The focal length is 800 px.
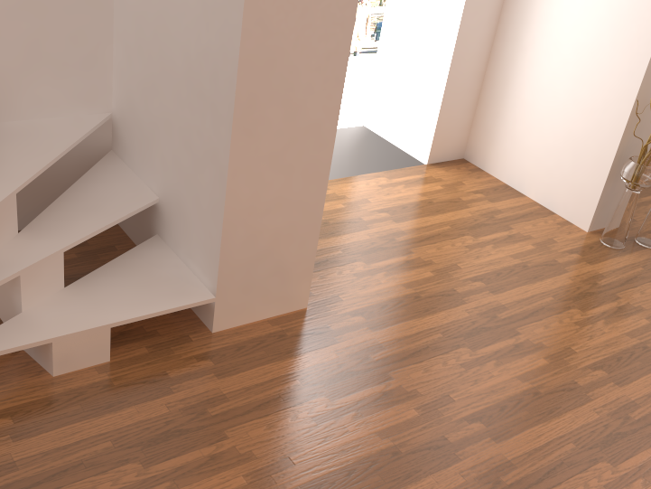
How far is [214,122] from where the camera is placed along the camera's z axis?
122 inches

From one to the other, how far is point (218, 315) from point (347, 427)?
77 cm

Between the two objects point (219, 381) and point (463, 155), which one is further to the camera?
point (463, 155)

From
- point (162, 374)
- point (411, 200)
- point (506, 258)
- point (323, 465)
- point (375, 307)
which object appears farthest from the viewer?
point (411, 200)

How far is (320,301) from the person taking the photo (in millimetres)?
3804

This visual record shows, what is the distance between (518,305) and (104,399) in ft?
6.90

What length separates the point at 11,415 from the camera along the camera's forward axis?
286 cm

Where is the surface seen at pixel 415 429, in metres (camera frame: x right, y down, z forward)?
(0.35, 0.73, 3.12)

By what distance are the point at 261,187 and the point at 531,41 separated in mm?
2586

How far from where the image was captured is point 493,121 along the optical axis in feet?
17.7

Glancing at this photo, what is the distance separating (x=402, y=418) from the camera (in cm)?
316

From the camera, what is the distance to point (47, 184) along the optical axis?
3.92m

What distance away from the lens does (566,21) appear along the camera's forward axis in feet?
15.7

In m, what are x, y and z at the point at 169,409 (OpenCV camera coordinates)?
(-0.59, 0.62, 3.01)

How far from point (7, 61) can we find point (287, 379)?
1.85 meters

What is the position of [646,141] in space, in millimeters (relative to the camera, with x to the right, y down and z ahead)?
(1928, -617, 4802)

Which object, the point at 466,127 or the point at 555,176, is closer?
the point at 555,176

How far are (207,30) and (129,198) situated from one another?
949 mm

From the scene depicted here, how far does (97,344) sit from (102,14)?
1541mm

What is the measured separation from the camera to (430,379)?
3409mm

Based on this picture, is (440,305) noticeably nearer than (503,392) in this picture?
No

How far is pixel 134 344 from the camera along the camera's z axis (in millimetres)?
3313

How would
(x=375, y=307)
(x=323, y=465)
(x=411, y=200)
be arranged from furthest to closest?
(x=411, y=200) → (x=375, y=307) → (x=323, y=465)
